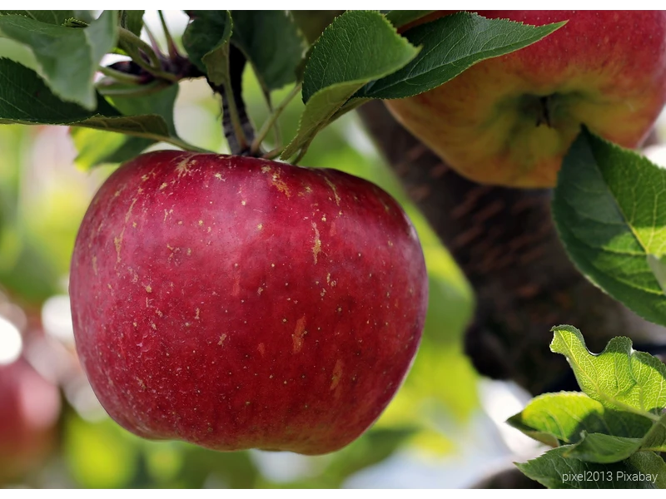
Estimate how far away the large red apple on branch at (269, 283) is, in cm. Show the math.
Opposite edges: (68, 296), (427, 296)
True span ≈ 8.3 cm
Apparent span = 427 - 68 = 359 px
Focal length ≈ 2700 px
Distance from the camera = focal length × true span / apparent span = 2700 × 8.3 / 359 = 62.4 cm
